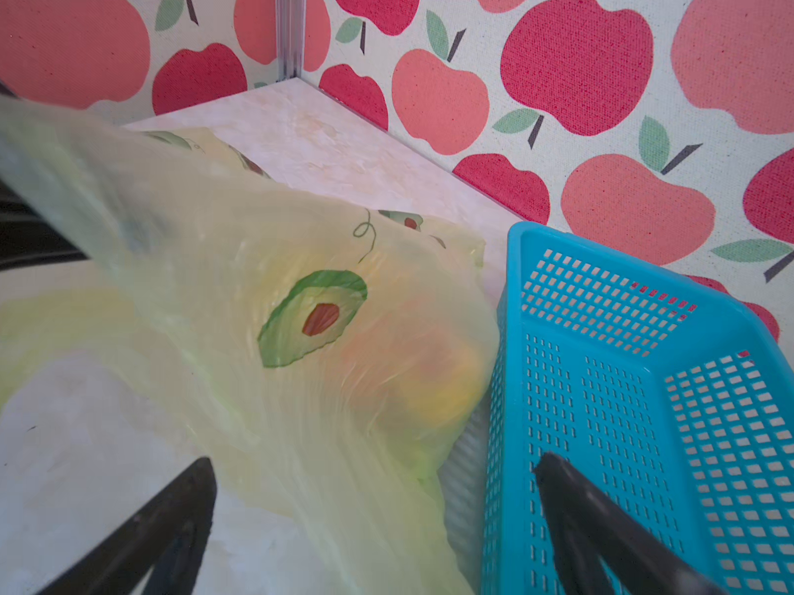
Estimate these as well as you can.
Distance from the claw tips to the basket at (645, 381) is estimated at 441mm.
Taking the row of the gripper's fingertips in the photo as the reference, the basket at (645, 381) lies above it.
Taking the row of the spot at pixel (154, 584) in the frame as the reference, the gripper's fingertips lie above it.
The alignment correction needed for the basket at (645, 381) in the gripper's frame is 319mm to the right and 179mm down.
